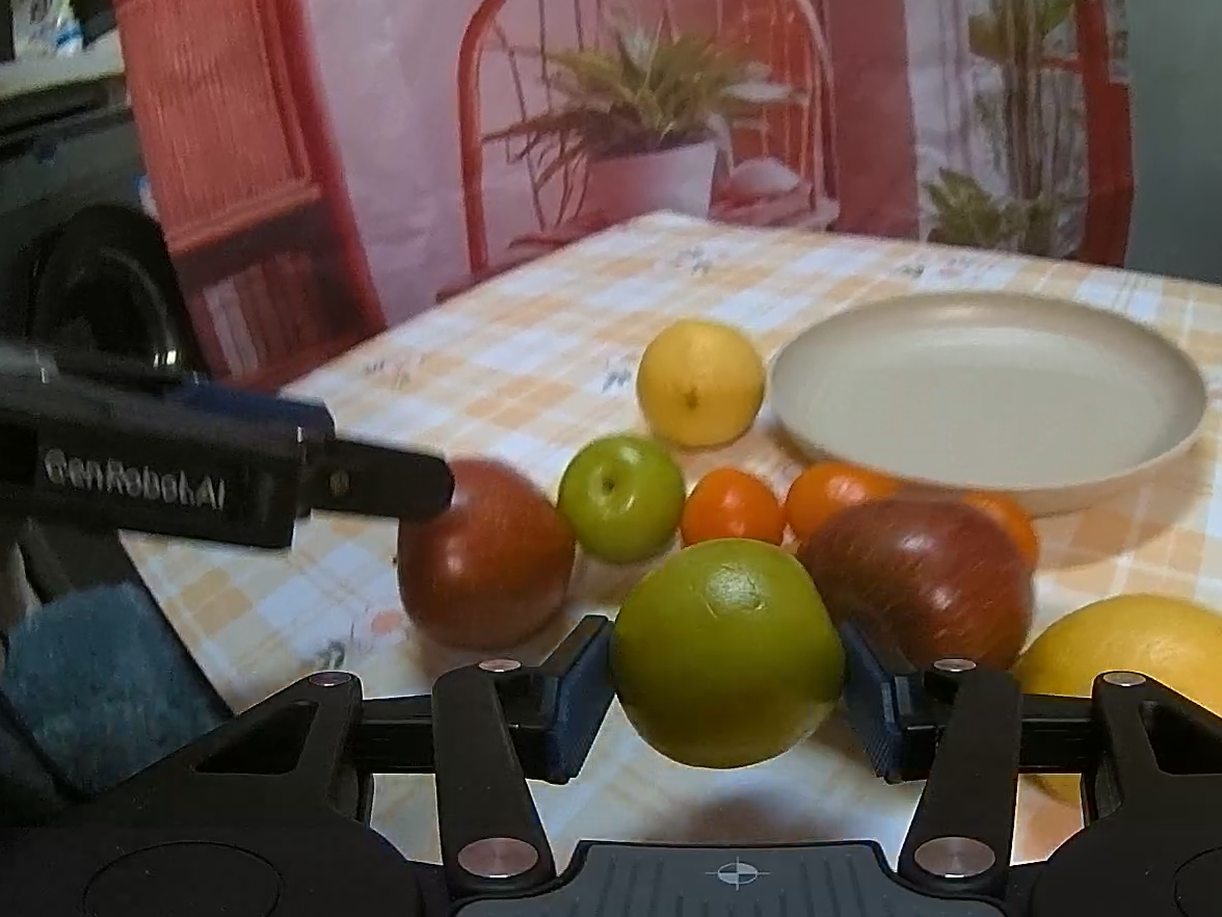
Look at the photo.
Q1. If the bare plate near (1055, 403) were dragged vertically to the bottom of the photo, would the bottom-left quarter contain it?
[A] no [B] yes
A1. A

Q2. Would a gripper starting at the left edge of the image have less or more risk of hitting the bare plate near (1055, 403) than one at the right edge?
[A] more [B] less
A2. B

